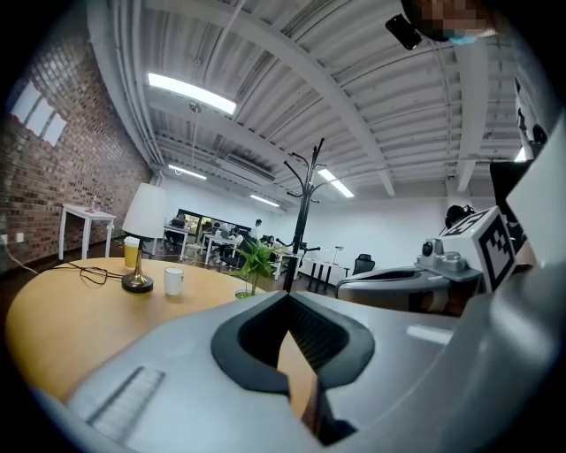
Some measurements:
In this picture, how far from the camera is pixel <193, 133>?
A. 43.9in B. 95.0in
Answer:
B
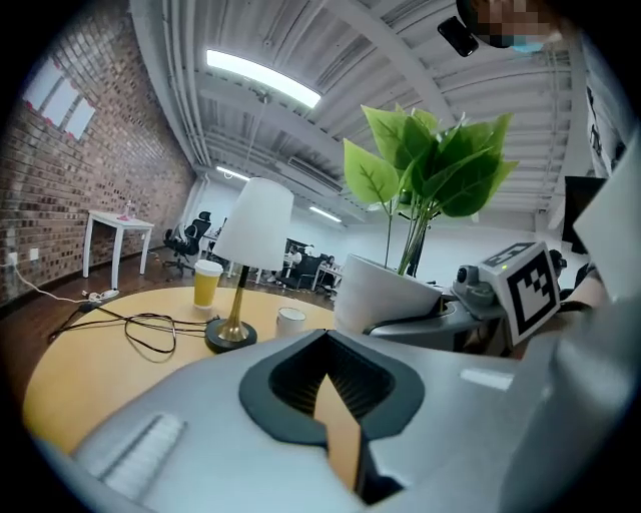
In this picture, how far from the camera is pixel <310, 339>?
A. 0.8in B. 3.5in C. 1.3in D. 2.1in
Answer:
B
